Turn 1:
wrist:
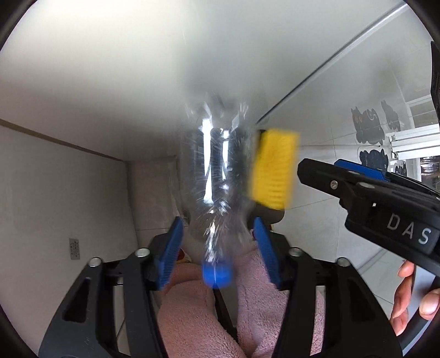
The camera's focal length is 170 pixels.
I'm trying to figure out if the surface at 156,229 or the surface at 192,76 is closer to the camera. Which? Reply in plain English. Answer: Between the surface at 156,229 and the surface at 192,76, the lens is nearest to the surface at 192,76.
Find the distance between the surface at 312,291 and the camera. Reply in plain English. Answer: The scene depth at the surface at 312,291 is 46 millimeters.
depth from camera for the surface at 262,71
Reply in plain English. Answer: The surface at 262,71 has a depth from the camera of 138 millimeters.
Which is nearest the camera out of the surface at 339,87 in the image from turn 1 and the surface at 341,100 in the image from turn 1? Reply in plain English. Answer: Of the surface at 339,87 in the image from turn 1 and the surface at 341,100 in the image from turn 1, the lower depth value goes to the surface at 339,87 in the image from turn 1.
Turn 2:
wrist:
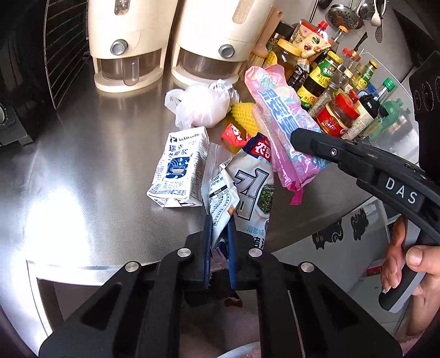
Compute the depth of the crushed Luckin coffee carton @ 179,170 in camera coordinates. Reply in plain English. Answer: The estimated depth of the crushed Luckin coffee carton @ 179,170 from the camera is 144 millimeters.
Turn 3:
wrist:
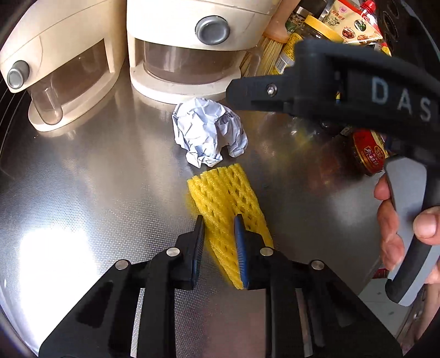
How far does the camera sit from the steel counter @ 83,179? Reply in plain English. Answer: In camera coordinates, the steel counter @ 83,179 has a depth of 113 millimeters.
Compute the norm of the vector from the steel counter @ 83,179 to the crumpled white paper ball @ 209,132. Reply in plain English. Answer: The crumpled white paper ball @ 209,132 lies at a distance from the steel counter @ 83,179 of about 118 millimeters.
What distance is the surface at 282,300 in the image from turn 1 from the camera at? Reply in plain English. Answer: The distance between the camera and the surface at 282,300 in the image from turn 1 comes out to 272 millimeters.
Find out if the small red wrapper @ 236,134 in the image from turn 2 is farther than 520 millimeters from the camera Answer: No.
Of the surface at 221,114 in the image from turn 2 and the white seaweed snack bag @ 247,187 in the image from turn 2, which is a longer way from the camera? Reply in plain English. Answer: Out of the surface at 221,114 in the image from turn 2 and the white seaweed snack bag @ 247,187 in the image from turn 2, the one further from the camera is the surface at 221,114 in the image from turn 2.
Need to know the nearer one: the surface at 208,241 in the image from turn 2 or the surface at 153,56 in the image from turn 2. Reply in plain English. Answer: Between the surface at 153,56 in the image from turn 2 and the surface at 208,241 in the image from turn 2, the nearer to the camera turns out to be the surface at 208,241 in the image from turn 2.
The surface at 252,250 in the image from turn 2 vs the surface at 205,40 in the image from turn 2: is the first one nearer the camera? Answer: Yes.
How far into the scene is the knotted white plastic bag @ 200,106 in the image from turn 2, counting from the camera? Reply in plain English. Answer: The camera sees the knotted white plastic bag @ 200,106 in the image from turn 2 at a depth of 210 millimeters.
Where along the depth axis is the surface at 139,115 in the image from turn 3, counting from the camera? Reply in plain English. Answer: The z-distance from the camera to the surface at 139,115 in the image from turn 3 is 152 millimeters.
